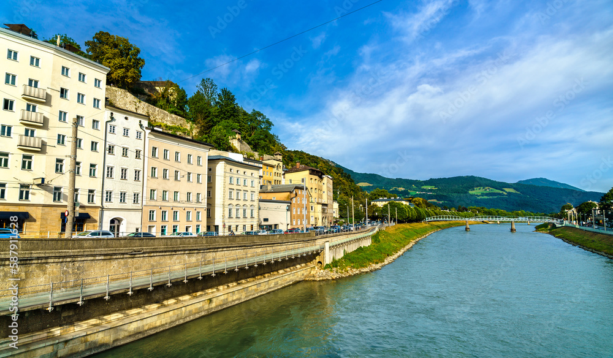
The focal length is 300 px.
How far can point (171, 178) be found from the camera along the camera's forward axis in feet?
141

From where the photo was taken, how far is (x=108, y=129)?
36812mm

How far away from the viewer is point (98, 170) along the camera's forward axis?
35469mm

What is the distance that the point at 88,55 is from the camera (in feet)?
231

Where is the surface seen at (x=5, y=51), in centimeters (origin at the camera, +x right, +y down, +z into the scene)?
(-2965, -1254, 2973)

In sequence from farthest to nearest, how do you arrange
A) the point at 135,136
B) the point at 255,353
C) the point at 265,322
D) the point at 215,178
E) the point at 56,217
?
the point at 215,178 > the point at 135,136 > the point at 56,217 > the point at 265,322 > the point at 255,353

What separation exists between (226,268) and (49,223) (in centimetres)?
1993

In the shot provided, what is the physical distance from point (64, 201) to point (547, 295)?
173 feet

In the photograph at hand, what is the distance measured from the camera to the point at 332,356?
64.2 ft

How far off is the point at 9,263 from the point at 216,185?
36.3 meters

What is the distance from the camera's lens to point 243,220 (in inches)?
2210

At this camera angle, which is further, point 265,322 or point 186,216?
point 186,216

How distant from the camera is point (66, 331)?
1666 centimetres

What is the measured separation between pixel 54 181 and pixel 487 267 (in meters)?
59.3

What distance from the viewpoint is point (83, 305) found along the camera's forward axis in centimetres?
1769

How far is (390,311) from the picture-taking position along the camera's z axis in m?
27.9

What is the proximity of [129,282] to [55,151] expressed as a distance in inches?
834

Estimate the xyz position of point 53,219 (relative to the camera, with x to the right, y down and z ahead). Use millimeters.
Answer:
(-26234, 4229, 31281)

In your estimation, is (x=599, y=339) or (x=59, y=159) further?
(x=59, y=159)

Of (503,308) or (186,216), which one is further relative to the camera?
(186,216)

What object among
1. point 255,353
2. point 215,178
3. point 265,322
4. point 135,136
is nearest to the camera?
point 255,353

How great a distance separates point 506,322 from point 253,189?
1756 inches

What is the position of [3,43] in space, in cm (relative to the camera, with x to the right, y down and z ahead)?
(-2978, -1334, 2962)
